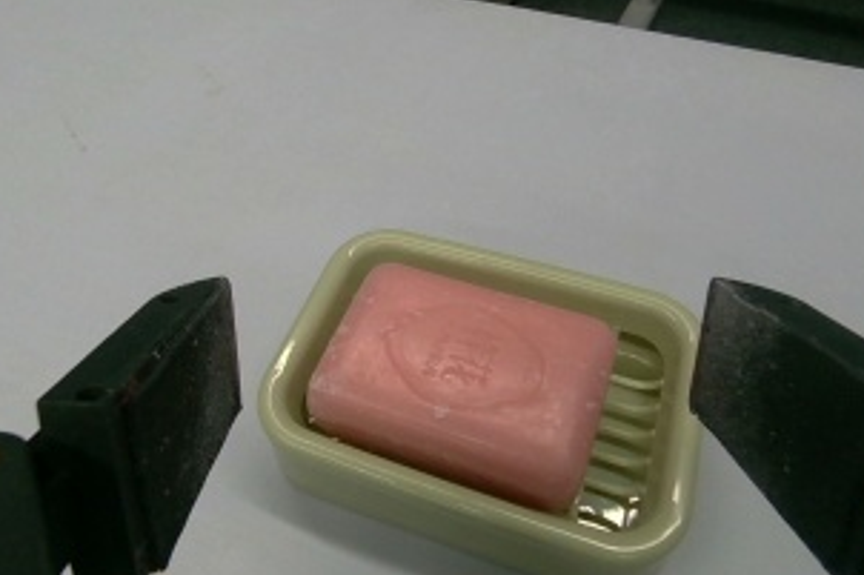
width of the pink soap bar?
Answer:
3 in
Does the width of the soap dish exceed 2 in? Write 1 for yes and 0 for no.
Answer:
1
